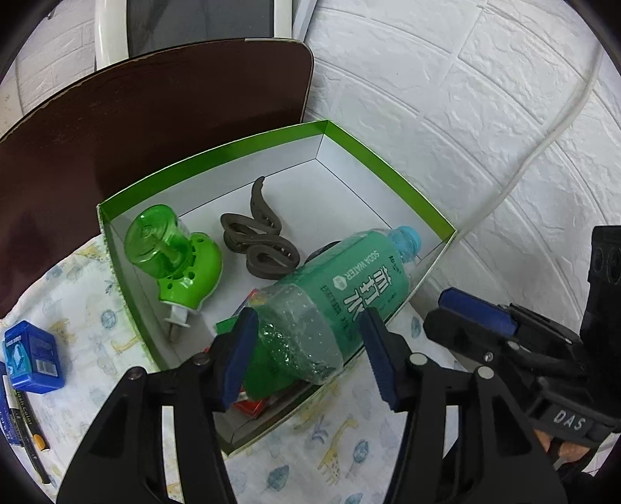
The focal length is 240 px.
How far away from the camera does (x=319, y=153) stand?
0.310 m

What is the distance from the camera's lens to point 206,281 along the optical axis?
0.533ft

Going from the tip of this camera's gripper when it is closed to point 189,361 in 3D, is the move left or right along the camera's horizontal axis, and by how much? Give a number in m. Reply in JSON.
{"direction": "left", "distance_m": 0.044}

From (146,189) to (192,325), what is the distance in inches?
4.91

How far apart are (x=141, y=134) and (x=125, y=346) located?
0.595 ft

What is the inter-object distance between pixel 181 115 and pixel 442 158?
24.7 cm

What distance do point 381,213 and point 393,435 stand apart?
0.825 feet

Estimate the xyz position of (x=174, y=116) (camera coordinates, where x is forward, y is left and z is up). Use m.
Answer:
(0.153, 0.117, 0.118)

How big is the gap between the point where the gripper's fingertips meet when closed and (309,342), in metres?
0.031

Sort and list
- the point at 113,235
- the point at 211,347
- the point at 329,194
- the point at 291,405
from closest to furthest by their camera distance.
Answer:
the point at 211,347, the point at 291,405, the point at 113,235, the point at 329,194

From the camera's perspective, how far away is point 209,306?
187mm

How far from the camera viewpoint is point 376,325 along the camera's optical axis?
9.7cm

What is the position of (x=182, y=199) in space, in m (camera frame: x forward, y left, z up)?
(0.209, 0.129, 0.054)

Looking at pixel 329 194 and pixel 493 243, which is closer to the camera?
pixel 493 243

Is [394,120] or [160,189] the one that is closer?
[160,189]

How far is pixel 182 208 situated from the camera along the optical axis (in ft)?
0.710

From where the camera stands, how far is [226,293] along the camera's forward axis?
0.197 meters

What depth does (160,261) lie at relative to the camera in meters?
0.131

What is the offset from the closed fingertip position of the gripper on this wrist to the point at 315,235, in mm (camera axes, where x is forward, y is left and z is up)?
(123, -5, 55)

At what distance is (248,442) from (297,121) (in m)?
0.315

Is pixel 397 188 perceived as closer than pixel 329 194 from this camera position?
Yes

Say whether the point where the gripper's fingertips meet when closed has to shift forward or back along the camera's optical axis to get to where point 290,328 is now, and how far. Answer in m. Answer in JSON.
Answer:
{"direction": "back", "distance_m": 0.028}

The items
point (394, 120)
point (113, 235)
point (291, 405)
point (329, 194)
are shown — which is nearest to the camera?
point (291, 405)

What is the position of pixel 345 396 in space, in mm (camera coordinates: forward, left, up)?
(173, -29, -121)

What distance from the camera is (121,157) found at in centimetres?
14.1

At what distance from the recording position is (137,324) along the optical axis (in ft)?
0.358

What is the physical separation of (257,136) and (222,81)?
71 mm
